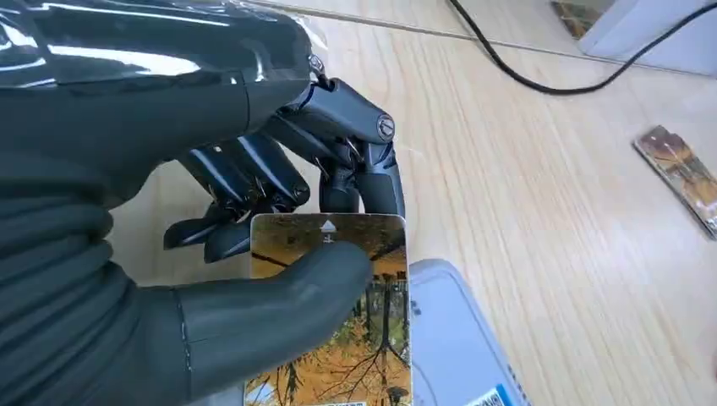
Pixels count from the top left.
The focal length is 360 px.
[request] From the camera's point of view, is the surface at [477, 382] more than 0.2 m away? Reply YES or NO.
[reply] NO
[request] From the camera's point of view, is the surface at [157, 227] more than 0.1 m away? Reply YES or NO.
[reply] YES
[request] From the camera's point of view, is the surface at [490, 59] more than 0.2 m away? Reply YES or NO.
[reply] YES
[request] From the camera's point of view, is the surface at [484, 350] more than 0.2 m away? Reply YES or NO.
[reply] NO
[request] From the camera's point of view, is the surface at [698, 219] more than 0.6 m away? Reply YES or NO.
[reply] NO
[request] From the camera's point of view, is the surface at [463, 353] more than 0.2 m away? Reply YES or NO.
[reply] NO
